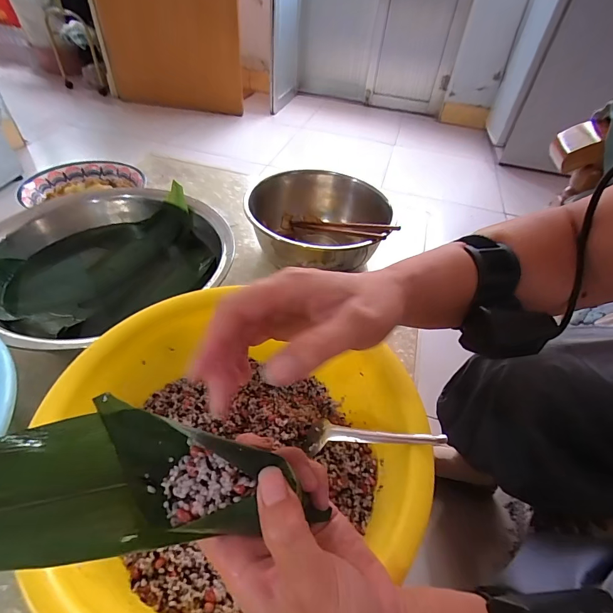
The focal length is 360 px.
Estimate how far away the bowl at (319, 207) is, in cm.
63.5
